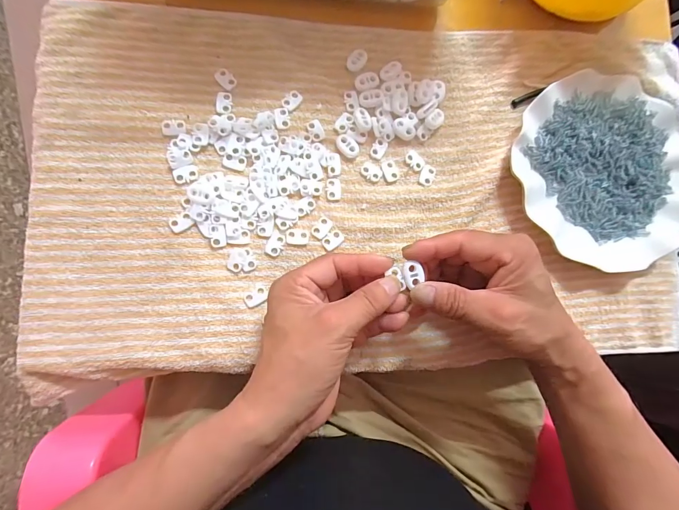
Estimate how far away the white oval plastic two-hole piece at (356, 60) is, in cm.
32.2
